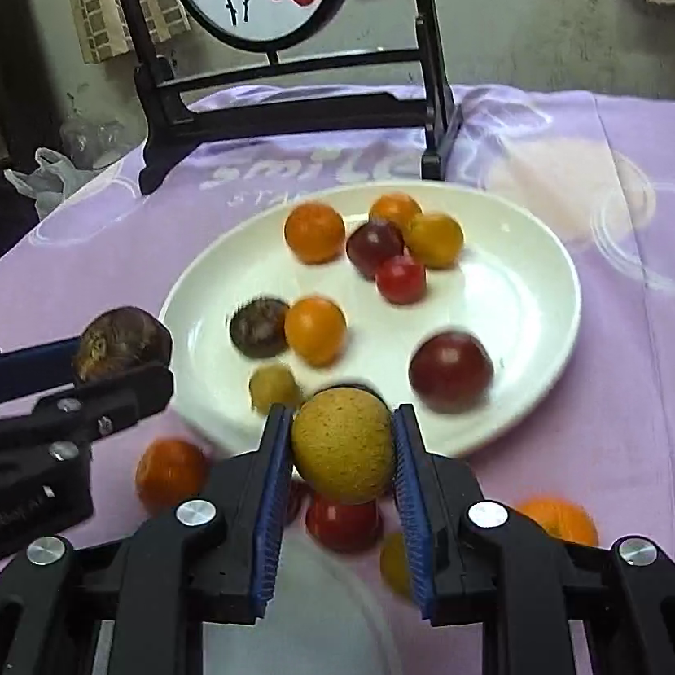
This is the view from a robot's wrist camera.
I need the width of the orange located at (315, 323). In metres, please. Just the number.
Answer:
0.037
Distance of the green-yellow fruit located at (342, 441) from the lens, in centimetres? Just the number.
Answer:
10.9
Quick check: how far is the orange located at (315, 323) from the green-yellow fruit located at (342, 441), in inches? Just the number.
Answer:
6.6
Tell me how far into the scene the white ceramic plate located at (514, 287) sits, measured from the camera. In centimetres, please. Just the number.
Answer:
30.4
